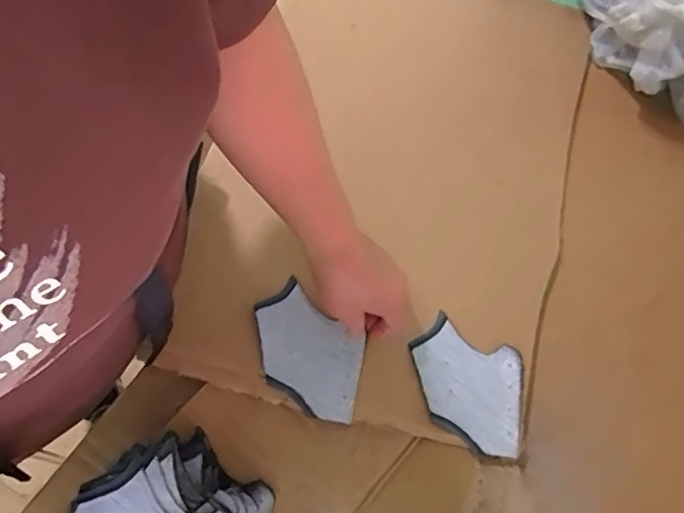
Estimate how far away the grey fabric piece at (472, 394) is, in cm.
57.3
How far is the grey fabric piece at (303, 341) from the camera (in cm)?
56.3
